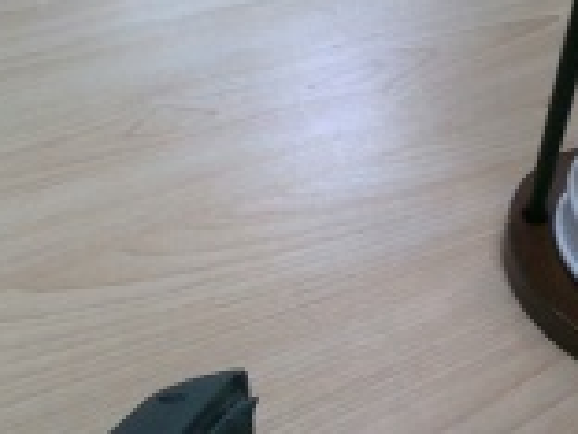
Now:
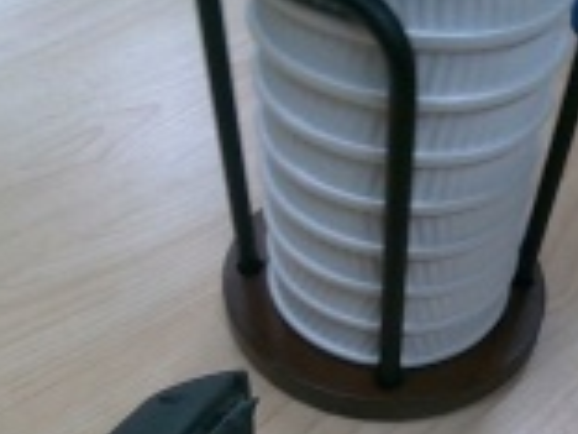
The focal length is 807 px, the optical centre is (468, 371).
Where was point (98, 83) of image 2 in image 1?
[380, 21]
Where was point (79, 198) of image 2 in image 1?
[362, 125]
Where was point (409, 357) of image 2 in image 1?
out of view
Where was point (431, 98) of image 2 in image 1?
out of view
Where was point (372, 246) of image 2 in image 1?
out of view
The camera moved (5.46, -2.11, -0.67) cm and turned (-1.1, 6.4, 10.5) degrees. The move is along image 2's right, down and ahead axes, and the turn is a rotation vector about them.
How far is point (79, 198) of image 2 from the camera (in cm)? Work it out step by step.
In image 1: (362, 125)
Lens distortion: small
Corrected for the turn = (362, 125) rotated by (1.1, -6.4, -10.5) degrees = (222, 134)
Shift in x = 222 − 79 = 143 px
Pixels from centre = 222 − 468 = -246 px
Depth = (focal length × move right − pixels from centre × move ahead) / shift = (807 × 5.46 − (-246) × (-0.67)) / 143 = (4406.22 − 164.82) / 143 = 4241.4 / 143 = 29.7 cm
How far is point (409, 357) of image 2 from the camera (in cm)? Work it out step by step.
In image 1: out of view, so can't triangulate
Estimated depth ≈ 24.3 cm
